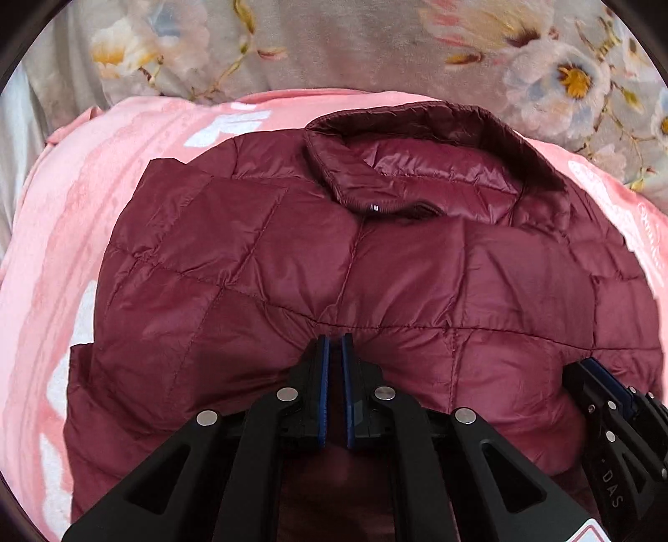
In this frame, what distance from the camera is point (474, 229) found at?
0.466ft

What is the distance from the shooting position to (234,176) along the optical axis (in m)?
0.18

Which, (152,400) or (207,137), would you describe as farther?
(207,137)

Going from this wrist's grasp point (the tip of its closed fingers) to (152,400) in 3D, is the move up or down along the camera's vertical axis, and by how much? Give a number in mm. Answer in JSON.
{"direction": "down", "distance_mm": 19}

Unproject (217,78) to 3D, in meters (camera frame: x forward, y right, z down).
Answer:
(0.280, -0.184, -0.315)

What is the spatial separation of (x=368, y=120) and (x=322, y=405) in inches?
8.41

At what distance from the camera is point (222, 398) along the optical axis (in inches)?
3.63

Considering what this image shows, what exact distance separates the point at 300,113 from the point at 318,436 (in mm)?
321

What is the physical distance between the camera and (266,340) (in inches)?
4.16

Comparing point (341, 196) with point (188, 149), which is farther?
point (188, 149)

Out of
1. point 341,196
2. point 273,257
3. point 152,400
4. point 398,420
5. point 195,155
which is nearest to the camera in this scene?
point 398,420

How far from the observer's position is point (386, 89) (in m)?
0.29

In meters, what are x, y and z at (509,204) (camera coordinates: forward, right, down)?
(0.183, 0.154, -0.066)

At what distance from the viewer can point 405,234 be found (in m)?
0.14

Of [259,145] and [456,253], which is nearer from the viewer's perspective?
[456,253]

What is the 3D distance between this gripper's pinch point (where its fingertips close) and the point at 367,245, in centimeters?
5.8

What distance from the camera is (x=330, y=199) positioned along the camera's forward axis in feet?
0.54

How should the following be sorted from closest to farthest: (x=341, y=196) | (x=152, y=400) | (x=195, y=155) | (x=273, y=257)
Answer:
1. (x=152, y=400)
2. (x=273, y=257)
3. (x=341, y=196)
4. (x=195, y=155)

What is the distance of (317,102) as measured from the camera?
284mm

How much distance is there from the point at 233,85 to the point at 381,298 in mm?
402

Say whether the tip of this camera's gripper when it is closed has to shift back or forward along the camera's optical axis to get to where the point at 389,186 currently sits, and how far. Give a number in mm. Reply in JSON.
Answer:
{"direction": "forward", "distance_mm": 43}

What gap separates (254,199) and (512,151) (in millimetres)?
234

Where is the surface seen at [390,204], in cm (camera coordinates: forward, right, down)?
(15.5, 3.5, -4.7)

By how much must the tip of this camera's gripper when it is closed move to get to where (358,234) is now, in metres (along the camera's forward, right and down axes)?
(0.019, 0.014, -0.061)

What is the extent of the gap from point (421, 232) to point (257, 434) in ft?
0.43

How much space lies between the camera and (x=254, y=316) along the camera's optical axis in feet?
0.36

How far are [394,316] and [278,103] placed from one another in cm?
33.5
